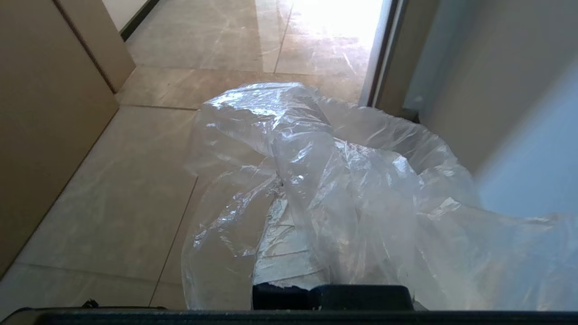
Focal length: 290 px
Please identify which of pixel (294, 53) and pixel (35, 107) is nearest the camera.
Answer: pixel (35, 107)
how far pixel (86, 72) from pixel (123, 105)
Roughly is fine.
Answer: 19 cm
Say the depth of pixel (123, 105). Roughly is fine.
Answer: 113 cm
Find out if pixel (406, 76) is farther than 70 cm from the camera
Answer: yep
What's the depth to pixel (352, 44)? Roughly is fine.
Answer: 134 cm
